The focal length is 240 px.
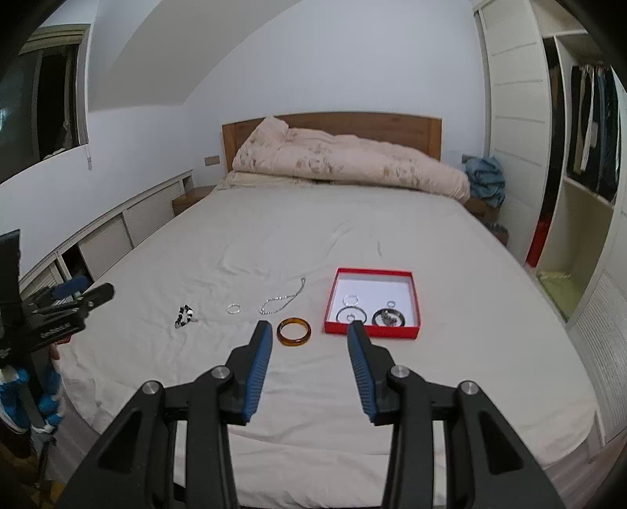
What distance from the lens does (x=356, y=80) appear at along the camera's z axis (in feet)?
4.764

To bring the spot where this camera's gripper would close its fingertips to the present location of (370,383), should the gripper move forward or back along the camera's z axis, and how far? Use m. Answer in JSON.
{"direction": "back", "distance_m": 0.053}

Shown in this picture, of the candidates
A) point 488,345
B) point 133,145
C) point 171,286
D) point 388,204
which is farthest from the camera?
point 133,145

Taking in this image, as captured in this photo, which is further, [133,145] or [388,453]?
[133,145]

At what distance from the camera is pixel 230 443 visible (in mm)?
290

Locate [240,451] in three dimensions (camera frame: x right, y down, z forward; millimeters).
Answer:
(-110, 293, 279)

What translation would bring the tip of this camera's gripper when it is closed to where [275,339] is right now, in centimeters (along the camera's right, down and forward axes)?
(-7.6, 12.5, 36.2)

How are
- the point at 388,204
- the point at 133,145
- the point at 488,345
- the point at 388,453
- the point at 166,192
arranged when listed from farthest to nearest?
the point at 166,192 → the point at 133,145 → the point at 388,204 → the point at 488,345 → the point at 388,453

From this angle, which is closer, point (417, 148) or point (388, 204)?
point (388, 204)

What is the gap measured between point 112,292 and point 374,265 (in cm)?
65.7

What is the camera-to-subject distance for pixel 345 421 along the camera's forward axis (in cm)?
32.7

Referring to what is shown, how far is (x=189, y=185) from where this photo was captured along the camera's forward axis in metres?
2.115

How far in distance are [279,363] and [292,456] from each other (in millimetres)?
191

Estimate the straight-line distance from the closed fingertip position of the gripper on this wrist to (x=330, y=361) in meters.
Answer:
0.346

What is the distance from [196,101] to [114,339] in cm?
218.4

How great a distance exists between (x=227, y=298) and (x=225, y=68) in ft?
6.835

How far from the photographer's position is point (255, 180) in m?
1.591

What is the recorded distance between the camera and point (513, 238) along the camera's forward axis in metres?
1.253

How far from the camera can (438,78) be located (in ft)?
4.192

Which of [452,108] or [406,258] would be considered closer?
[406,258]

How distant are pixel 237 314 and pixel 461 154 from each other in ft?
6.722

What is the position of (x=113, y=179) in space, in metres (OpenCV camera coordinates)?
(-1.366, -0.583, 1.176)

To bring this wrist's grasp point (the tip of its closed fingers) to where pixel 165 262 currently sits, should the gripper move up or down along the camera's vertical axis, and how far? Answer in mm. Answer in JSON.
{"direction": "up", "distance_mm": 40}

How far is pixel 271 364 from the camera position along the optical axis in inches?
17.22

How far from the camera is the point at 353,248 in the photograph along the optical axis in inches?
31.62

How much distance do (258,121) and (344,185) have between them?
960 millimetres

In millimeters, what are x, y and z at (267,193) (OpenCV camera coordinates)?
(-265, -433, 1435)
